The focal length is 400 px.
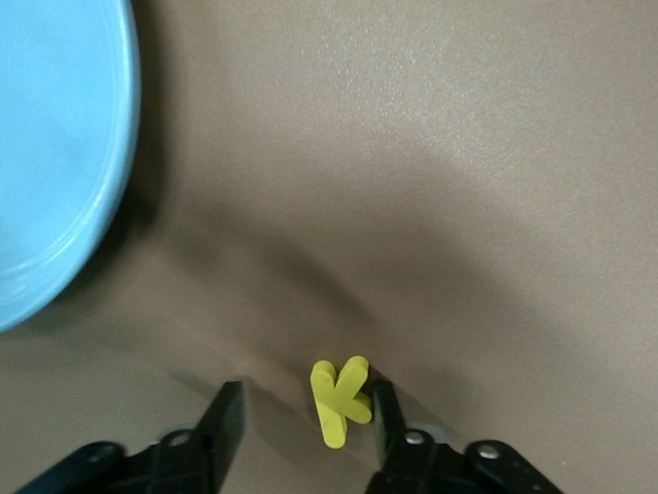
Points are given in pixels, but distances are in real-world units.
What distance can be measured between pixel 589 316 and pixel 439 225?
0.201 feet

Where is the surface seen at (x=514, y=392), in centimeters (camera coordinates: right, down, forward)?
(6.8, 5.2, 14.7)

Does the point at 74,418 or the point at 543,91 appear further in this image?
the point at 74,418

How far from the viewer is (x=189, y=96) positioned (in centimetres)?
13.7

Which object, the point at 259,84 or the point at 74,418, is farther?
the point at 74,418

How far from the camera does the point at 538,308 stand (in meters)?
0.139

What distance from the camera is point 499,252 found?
13.7 centimetres

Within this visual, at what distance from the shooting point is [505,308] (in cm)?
14.0

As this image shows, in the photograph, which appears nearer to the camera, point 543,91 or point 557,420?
point 543,91

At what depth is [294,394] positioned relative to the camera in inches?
6.22

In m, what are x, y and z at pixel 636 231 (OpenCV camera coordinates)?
(0.100, -0.007, 0.130)

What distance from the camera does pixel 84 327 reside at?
0.534 ft

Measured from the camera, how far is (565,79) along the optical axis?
12.3cm

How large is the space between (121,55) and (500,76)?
114 millimetres

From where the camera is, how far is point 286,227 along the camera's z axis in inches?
5.65

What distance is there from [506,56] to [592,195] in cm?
5.3

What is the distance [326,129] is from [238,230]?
0.048m
